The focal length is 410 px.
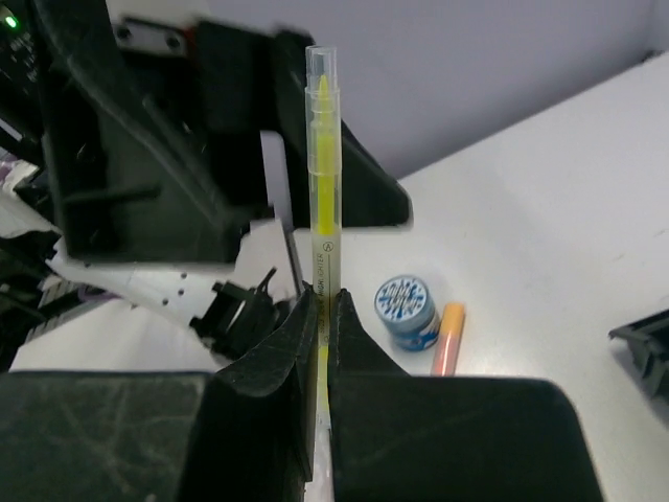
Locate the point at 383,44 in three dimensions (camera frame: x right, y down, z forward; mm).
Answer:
(58, -298, 597)

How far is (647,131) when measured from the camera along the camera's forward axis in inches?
22.33

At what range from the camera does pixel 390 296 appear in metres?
0.469

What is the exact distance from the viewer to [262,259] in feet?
2.284

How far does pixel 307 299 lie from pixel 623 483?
369 millimetres

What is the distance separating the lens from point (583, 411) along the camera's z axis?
0.383m

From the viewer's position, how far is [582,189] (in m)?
0.545

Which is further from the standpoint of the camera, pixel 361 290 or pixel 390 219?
pixel 361 290

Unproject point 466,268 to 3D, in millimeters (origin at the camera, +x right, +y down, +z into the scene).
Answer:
(161, 26, 536)

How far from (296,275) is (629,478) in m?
0.465

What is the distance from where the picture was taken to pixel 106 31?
13.9cm

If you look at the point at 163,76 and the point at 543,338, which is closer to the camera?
the point at 163,76

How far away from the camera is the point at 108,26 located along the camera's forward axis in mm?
140

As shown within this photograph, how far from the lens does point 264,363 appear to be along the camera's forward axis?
3.23 inches

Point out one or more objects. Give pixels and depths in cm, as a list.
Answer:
- pen (322, 157): 11.4 cm

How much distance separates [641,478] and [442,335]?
0.210 m

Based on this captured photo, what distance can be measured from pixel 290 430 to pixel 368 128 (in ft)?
2.155

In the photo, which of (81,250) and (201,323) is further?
(201,323)
